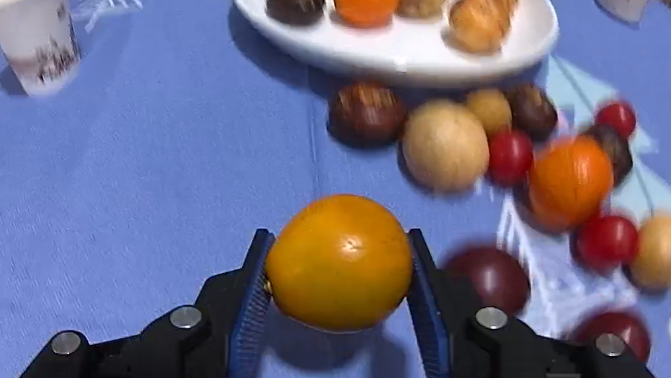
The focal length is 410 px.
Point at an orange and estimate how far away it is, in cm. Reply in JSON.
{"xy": [341, 261], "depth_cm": 9.4}
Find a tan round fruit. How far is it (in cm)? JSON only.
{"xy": [443, 139], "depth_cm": 18.7}
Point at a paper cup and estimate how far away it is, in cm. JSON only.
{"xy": [21, 4], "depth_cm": 18.7}
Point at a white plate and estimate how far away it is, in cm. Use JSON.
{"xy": [410, 46], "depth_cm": 27.4}
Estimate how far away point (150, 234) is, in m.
0.173
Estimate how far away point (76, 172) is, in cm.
19.3
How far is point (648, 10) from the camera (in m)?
0.397
